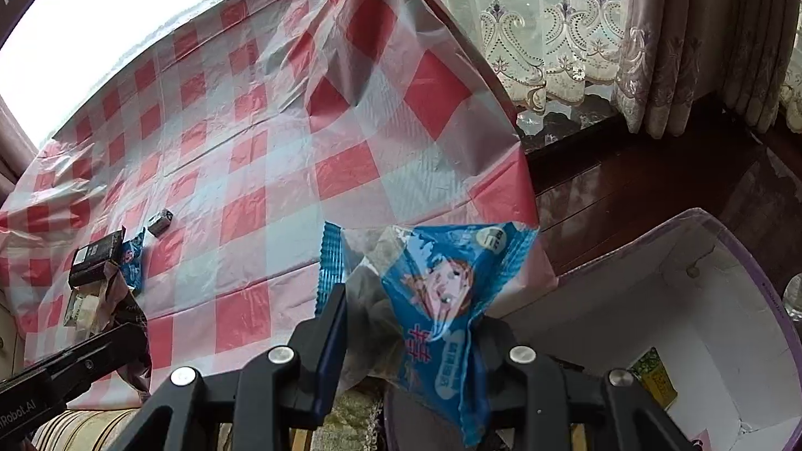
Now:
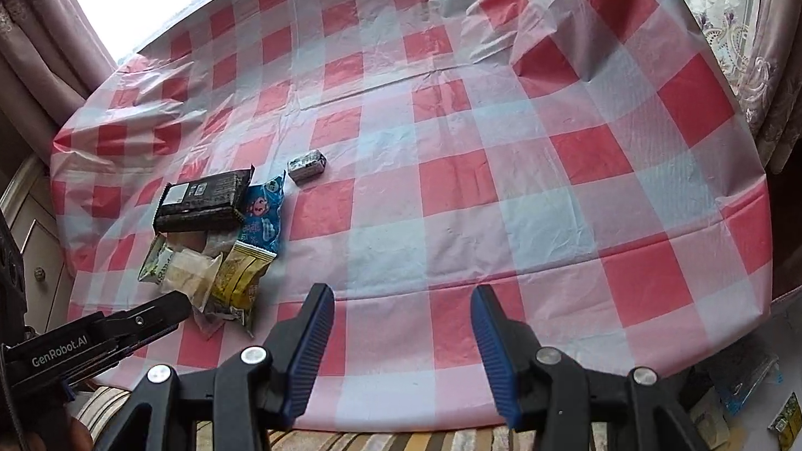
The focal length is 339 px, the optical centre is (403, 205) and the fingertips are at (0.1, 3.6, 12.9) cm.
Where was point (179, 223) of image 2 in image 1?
[82, 277]
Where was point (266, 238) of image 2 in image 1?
[132, 279]
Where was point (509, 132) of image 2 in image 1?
[286, 167]
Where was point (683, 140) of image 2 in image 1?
[429, 135]
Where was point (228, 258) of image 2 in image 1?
[110, 296]
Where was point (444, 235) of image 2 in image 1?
[229, 258]
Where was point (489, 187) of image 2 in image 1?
[262, 216]
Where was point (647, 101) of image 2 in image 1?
[397, 110]
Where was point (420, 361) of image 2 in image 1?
[208, 349]
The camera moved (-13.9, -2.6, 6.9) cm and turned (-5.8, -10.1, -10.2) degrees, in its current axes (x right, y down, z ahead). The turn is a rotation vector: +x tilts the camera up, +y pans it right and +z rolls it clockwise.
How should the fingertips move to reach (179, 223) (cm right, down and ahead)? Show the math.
In image 1: (82, 277)
Lens distortion: too large to triangulate
Depth by eye: about 27.5 cm
Right of the camera: about -21.6 cm
Down from the camera: about 1.7 cm
From the fingertips = (right, down, depth) - fingertips = (-21.6, 1.7, 27.5) - (0.1, 3.6, 12.9) = (-21.7, -1.9, 14.6) cm
Between the fingers? no
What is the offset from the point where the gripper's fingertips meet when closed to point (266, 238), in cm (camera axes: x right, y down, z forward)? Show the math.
In image 1: (132, 279)
Lens distortion: too large to triangulate
Depth by eye: about 26.2 cm
Right of the camera: about -11.2 cm
Down from the camera: about 2.8 cm
From the fingertips = (right, down, depth) - fingertips = (-11.2, 2.8, 26.2) - (0.1, 3.6, 12.9) = (-11.3, -0.8, 13.3) cm
Between the fingers? no
